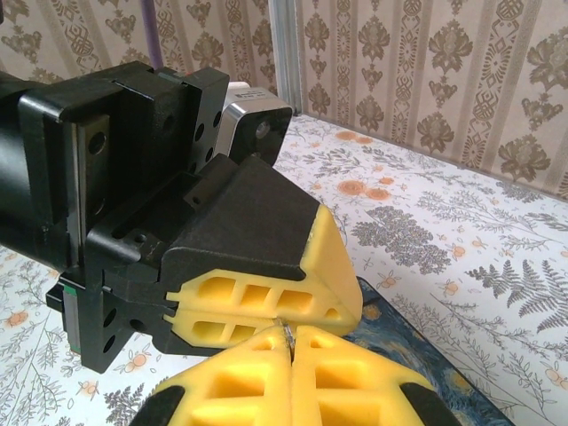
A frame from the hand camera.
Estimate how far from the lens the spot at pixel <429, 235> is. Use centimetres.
42.1
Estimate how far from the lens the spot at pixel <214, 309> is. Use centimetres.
10.1
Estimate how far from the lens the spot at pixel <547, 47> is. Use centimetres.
42.5
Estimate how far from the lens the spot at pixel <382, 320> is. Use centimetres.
24.6
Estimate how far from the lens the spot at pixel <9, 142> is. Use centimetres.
9.2
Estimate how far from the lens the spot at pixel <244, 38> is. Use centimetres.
70.4
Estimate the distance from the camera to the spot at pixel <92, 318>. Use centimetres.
10.5
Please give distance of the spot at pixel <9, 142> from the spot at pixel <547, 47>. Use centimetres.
55.1
